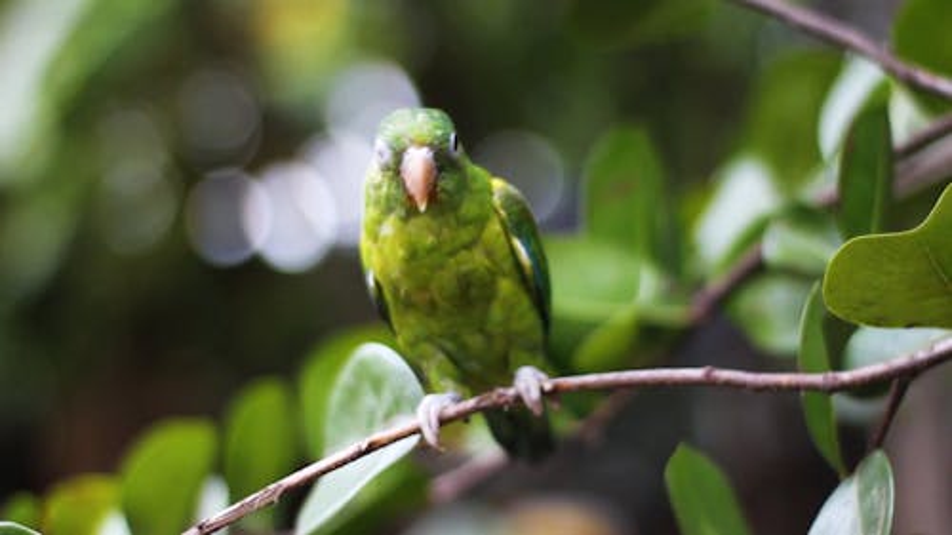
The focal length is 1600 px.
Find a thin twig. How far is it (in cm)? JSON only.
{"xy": [890, 410], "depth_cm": 61.4}
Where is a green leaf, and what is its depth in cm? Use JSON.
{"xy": [817, 366], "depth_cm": 62.6}
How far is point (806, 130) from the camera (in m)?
0.84
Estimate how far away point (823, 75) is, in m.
0.83
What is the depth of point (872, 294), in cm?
59.0
